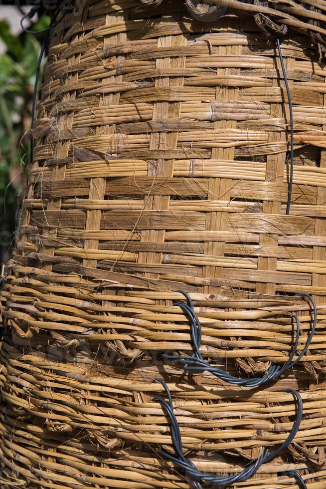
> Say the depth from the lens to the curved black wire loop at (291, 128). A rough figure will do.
23 inches
